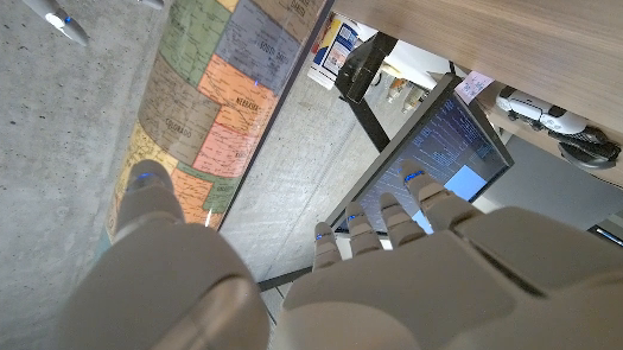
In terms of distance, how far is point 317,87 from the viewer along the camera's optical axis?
1.267m

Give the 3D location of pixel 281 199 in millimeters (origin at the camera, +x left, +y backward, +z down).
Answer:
(184, -1606, 143)

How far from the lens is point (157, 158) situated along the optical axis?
231 mm

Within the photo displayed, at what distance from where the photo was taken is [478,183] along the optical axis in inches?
33.06

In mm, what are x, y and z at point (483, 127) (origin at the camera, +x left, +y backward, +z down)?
(-383, -598, -96)

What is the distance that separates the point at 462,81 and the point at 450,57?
0.055 meters

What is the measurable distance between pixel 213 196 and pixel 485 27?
326 mm

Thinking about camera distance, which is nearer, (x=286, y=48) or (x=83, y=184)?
(x=286, y=48)

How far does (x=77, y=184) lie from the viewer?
0.826m

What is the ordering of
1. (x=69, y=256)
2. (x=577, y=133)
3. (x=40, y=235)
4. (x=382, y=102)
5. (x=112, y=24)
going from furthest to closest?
(x=382, y=102) → (x=69, y=256) → (x=40, y=235) → (x=112, y=24) → (x=577, y=133)

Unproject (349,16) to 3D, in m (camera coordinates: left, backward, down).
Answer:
(-0.077, -0.550, -0.298)

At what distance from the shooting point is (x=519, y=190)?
49.68 inches

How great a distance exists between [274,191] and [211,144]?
128.7 cm

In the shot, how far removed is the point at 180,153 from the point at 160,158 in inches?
0.75

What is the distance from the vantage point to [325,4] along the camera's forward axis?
257mm

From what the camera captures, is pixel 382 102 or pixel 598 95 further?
pixel 382 102

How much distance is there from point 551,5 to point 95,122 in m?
0.995

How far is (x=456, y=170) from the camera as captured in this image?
68.2cm

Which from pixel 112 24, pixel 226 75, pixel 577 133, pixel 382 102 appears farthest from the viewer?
pixel 382 102

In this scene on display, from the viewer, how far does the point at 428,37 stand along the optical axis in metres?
0.401

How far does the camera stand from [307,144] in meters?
1.465

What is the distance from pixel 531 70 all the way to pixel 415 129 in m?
0.184

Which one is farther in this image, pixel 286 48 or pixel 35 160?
pixel 35 160
